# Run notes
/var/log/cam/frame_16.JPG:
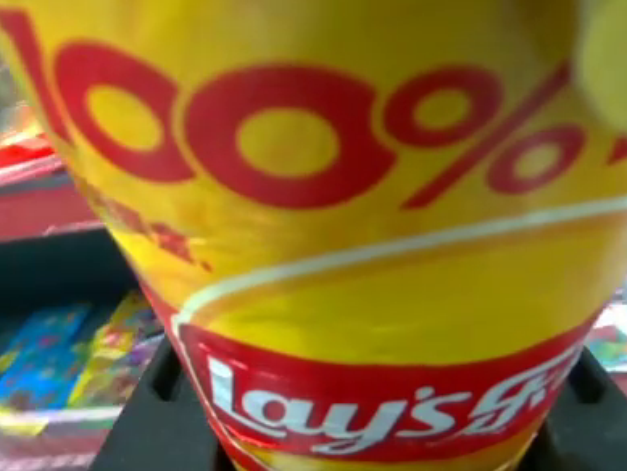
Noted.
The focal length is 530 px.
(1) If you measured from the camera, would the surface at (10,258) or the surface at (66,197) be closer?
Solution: surface at (66,197)
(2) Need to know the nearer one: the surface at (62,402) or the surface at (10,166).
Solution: surface at (10,166)
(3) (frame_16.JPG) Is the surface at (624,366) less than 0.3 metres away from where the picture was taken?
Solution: No.
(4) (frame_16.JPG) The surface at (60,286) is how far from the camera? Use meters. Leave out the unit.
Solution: 0.920
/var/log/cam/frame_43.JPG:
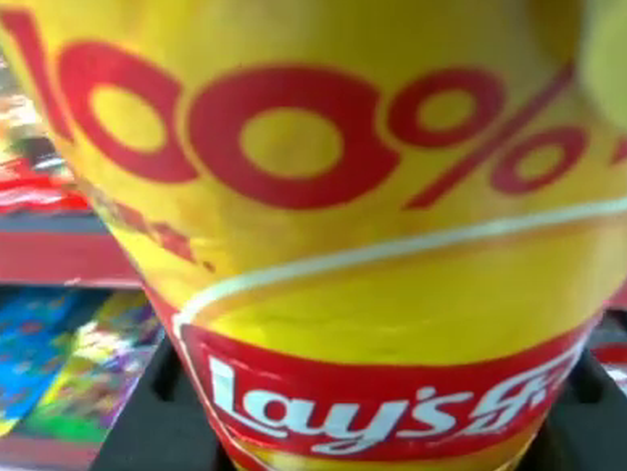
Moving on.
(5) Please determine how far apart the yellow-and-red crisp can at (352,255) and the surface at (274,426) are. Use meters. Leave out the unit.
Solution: 0.028
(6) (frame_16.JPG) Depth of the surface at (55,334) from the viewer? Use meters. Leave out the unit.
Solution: 0.848
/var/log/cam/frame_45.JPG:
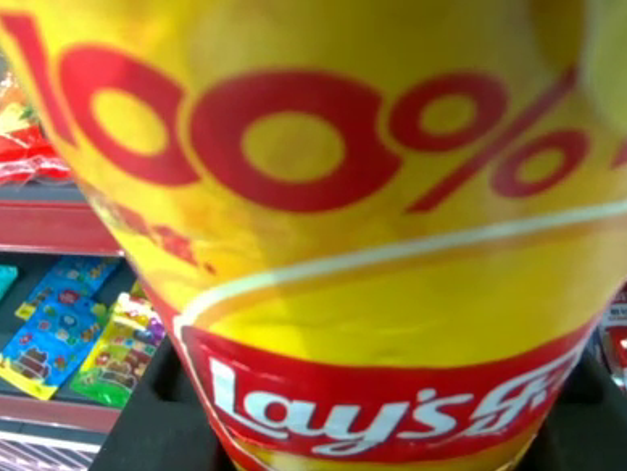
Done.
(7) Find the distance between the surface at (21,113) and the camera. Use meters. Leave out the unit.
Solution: 0.360
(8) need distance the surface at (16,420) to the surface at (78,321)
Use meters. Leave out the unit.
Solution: 0.157
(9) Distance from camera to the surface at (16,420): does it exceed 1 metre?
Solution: No.
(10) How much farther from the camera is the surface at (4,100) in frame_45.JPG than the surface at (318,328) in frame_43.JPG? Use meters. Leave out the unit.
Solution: 0.319
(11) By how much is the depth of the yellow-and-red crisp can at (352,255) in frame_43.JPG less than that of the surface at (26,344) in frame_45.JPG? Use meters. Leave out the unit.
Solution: 0.690
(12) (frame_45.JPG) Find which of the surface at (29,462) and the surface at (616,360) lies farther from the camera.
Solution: surface at (616,360)
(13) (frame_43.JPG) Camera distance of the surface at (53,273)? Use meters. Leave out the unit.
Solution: 0.370
